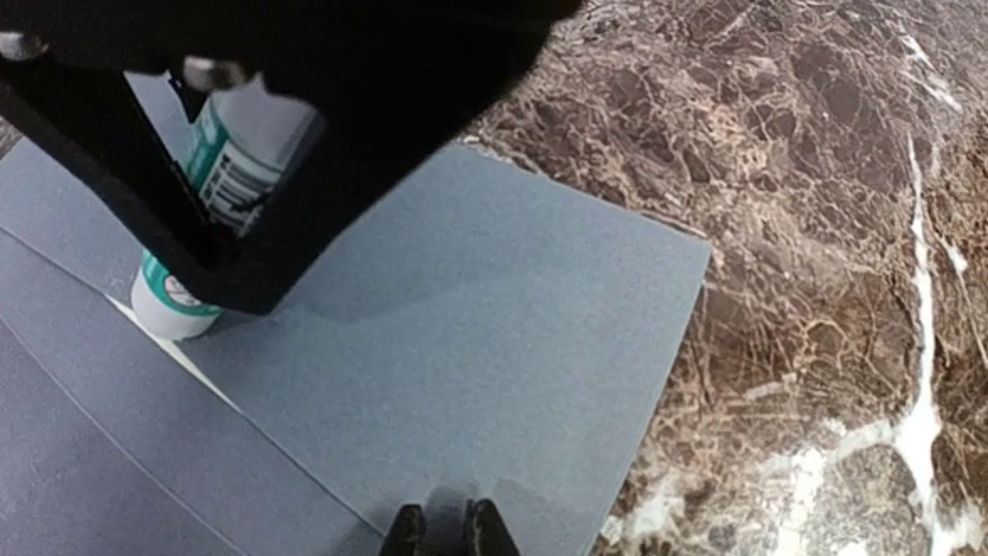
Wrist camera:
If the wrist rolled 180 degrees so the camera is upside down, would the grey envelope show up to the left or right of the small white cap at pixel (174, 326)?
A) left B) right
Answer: A
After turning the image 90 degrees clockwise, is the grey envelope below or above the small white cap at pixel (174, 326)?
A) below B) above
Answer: A
